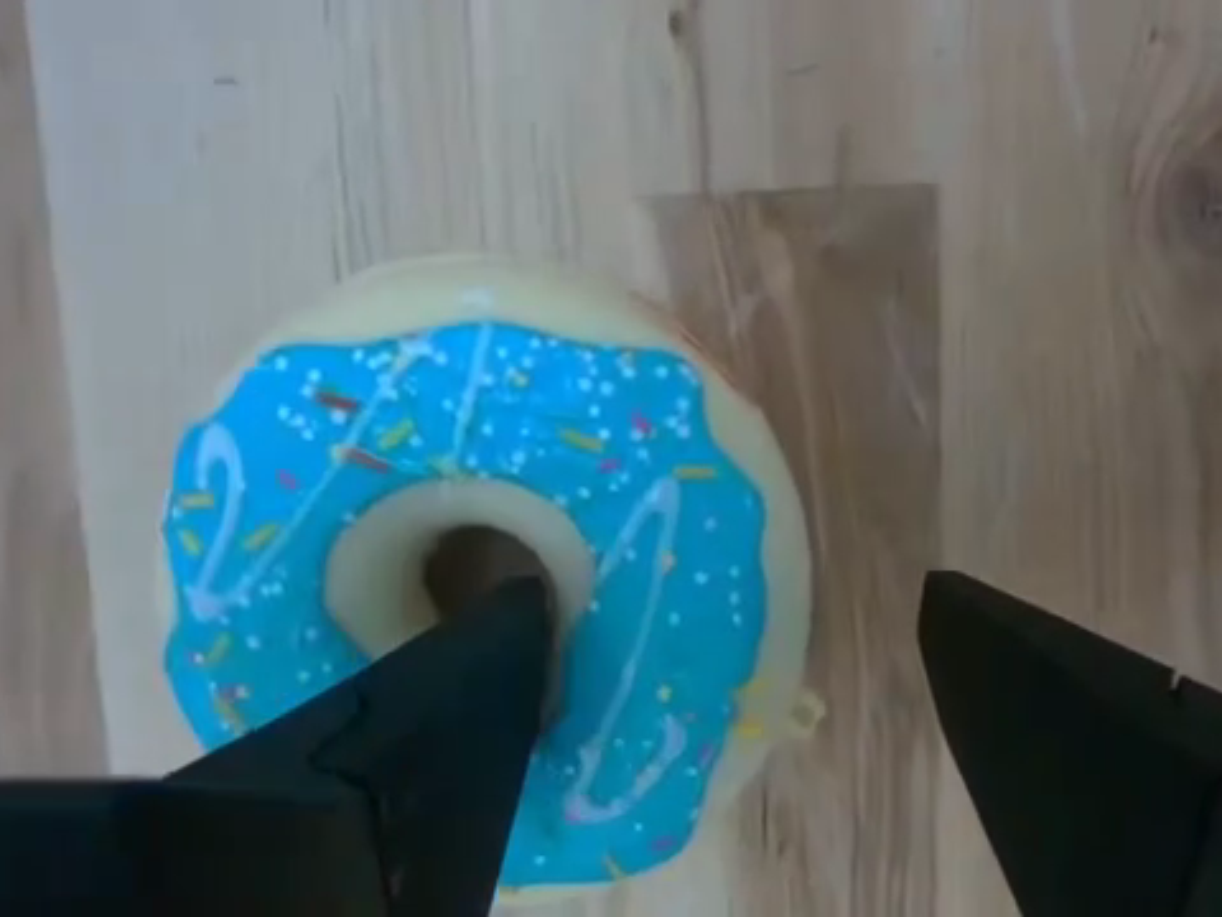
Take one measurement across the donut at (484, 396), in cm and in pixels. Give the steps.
Physical span ≈ 7.8 cm
Edge pixels: (201, 416), (799, 707)
Apparent span = √((799 - 201)² + (707 - 416)²) = 665 px
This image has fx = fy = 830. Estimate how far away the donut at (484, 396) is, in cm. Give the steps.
Distance = focal length · physical span / apparent span = 830 · 7.8 / 665 = 9.7 cm
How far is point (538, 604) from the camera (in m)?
0.096
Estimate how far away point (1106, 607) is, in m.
0.120
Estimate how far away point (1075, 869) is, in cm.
7.4
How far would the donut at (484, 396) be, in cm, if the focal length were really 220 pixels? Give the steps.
Distance = focal length · physical span / apparent span = 220 · 7.8 / 665 = 2.6 cm
